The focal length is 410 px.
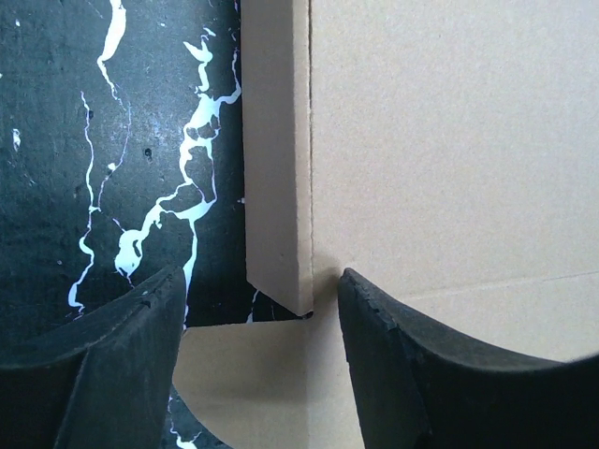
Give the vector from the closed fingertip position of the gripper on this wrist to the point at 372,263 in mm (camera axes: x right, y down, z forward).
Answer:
(42, -4, 7)

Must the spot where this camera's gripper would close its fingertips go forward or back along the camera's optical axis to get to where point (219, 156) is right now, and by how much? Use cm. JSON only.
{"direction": "forward", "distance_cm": 3.9}

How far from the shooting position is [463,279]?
6.96 inches

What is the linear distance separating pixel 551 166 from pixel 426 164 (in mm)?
74

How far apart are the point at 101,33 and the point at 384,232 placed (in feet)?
0.46

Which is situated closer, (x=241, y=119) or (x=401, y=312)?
(x=401, y=312)

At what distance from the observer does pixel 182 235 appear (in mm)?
183

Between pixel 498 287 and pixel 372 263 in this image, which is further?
pixel 498 287

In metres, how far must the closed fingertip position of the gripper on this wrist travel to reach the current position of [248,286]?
0.05

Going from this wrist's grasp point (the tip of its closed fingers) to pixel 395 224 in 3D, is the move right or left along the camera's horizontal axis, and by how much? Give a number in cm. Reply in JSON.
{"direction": "right", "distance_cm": 5.1}

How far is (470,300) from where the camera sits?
0.18 metres

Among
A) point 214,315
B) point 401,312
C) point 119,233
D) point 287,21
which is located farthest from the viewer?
point 214,315

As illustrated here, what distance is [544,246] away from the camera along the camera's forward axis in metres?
0.20

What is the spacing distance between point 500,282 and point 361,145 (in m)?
0.09

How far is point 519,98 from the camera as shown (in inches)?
7.18

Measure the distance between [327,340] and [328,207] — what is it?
4.8 cm

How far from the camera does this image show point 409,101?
0.16 metres

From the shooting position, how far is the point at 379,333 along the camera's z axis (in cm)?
9.7

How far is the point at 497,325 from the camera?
0.19 meters

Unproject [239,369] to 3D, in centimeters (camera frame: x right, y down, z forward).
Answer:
(-2.2, 5.2, 14.3)

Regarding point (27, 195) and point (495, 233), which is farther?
point (495, 233)

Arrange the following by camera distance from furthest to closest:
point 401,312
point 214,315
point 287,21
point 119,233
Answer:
point 214,315
point 119,233
point 287,21
point 401,312

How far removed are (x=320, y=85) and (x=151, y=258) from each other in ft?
0.34

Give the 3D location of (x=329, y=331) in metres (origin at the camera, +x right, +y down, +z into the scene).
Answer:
(0.011, 0.039, 0.148)

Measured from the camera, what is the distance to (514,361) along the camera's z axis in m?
0.07

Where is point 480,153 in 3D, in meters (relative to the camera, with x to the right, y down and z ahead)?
(0.075, -0.029, 0.175)

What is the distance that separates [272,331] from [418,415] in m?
0.08
